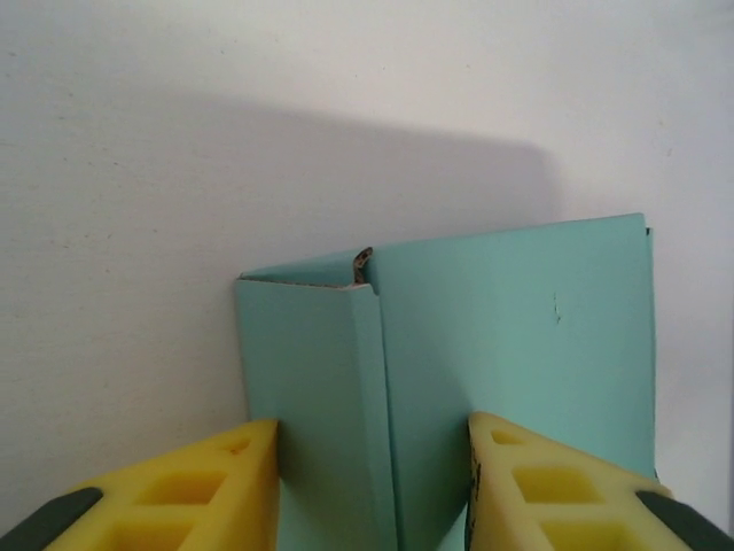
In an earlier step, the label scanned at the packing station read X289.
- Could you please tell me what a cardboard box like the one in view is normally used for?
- Holding or packaging items
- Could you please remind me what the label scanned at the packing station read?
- The label scanned at the packing station read X289.
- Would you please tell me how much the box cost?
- I'm sorry, but I can't tell the price of the box from the photo.
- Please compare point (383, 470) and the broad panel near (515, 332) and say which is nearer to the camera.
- point (383, 470)
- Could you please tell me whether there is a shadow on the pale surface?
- Yes, there is a shadow on the pale surface.
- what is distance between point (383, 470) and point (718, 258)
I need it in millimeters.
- 550 mm
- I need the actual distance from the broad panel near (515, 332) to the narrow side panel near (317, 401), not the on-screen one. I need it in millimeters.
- 53 mm
